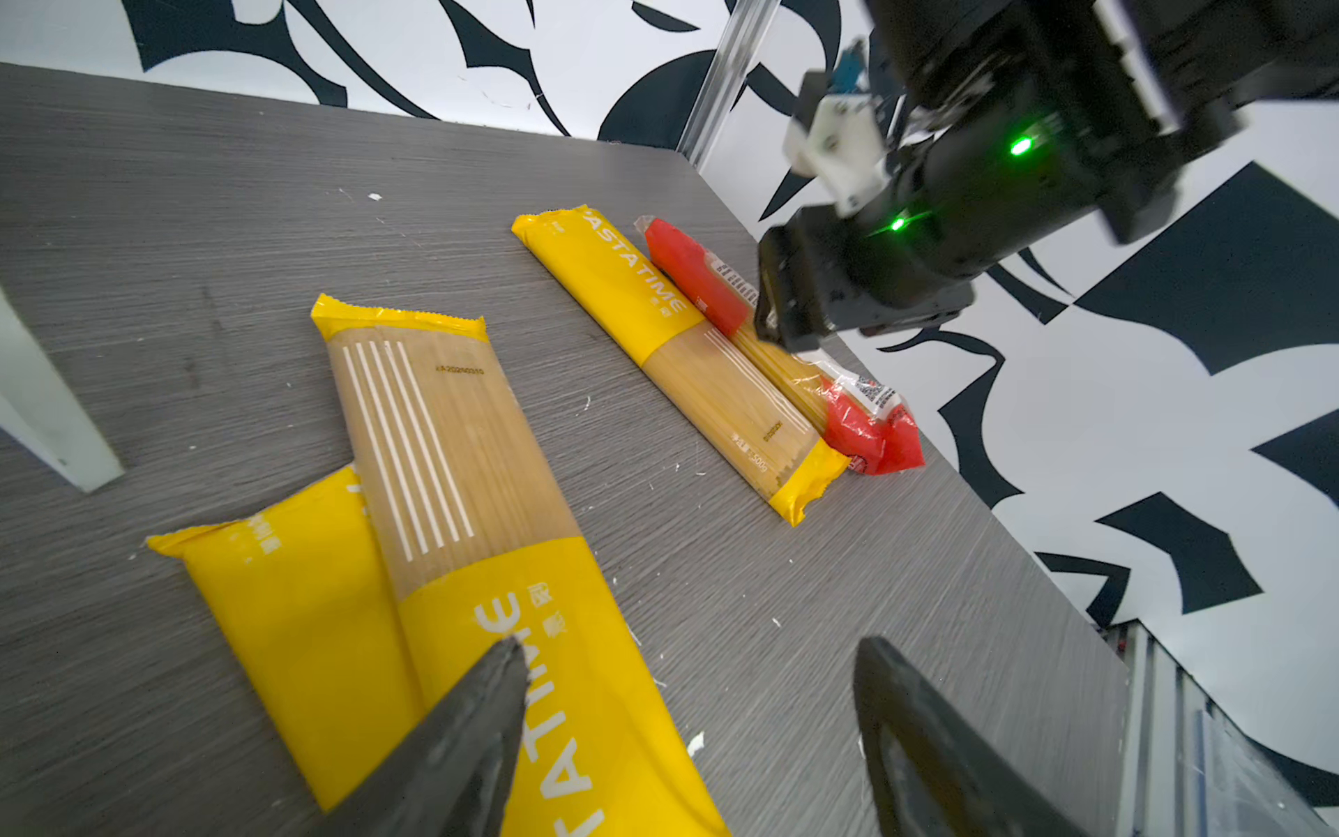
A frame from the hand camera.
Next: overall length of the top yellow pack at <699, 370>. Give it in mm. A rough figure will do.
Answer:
297 mm
